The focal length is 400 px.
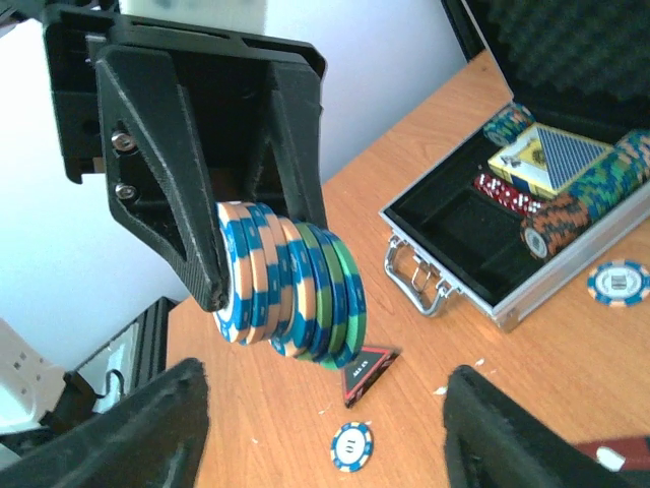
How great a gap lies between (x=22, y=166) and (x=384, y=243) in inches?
21.42

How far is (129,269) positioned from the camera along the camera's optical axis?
71.3 centimetres

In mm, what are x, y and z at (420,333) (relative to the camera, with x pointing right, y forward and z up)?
(89, 369, -85)

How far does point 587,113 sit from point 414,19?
1.299ft

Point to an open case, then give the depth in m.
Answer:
(451, 239), 0.413 m

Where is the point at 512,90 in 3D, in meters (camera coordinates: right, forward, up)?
(0.212, 0.444, 0.170)

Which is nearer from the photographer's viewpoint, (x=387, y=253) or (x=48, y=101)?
(x=387, y=253)

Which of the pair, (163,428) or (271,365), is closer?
(163,428)

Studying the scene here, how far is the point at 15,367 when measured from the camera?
37.9 cm

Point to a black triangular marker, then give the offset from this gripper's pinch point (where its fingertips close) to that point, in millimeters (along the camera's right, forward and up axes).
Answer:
(365,370), offset (36, 271, -86)

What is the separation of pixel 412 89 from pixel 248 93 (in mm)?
632

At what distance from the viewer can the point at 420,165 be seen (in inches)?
21.28

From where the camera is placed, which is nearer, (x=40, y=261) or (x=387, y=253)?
(x=387, y=253)

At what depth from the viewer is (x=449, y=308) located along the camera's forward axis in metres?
0.368

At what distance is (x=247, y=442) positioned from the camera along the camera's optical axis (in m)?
0.408

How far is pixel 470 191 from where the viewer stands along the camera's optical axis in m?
0.426

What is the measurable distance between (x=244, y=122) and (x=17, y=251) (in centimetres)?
68.0

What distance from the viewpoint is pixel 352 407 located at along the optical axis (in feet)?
1.186

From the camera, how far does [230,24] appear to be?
15.8cm
